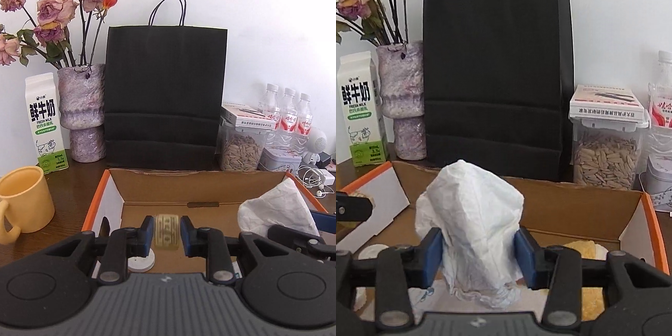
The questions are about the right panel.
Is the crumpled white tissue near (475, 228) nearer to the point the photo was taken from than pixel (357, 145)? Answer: Yes
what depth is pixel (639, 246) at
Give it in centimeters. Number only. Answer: 24.0
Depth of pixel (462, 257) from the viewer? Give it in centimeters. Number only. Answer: 12.2
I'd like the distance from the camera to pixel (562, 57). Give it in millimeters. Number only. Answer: 382
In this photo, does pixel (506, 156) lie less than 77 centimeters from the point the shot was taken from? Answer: Yes
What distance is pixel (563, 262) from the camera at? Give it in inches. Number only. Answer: 3.4
